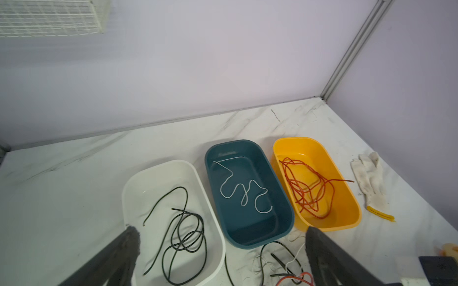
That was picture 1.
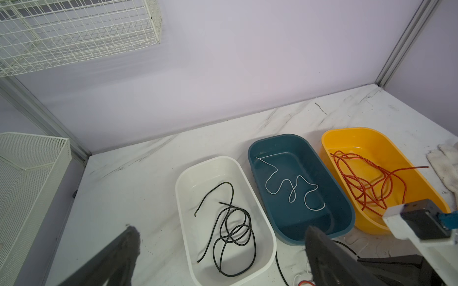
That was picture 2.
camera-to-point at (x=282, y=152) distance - 0.49 m
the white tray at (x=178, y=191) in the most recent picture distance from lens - 0.38 m
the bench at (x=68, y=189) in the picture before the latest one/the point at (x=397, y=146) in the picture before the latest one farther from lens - the point at (x=397, y=146) in the picture before the latest one
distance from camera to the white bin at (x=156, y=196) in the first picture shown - 0.41 m
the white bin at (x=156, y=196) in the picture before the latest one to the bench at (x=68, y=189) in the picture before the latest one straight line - 0.21 m
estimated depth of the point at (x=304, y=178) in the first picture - 0.50 m
